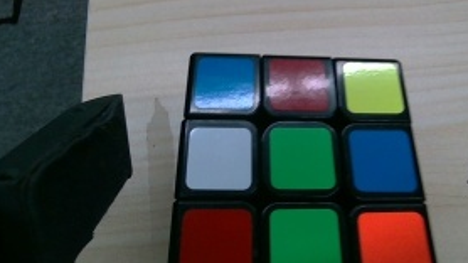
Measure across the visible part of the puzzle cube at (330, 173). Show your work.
Physical span ≈ 5.4 cm
Edge pixels: (177, 173), (418, 173)
Span in the image = 418 - 177 = 241 px
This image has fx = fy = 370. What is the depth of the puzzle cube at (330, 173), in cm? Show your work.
Depth = focal length × physical span / span in the image = 370 × 5.4 / 241 = 8.3 cm
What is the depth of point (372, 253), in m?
0.076
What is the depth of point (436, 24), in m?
0.176
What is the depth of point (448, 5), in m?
0.181
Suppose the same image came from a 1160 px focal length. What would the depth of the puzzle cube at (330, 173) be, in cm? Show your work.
Depth = focal length × physical span / span in the image = 1160 × 5.4 / 241 = 26.0 cm
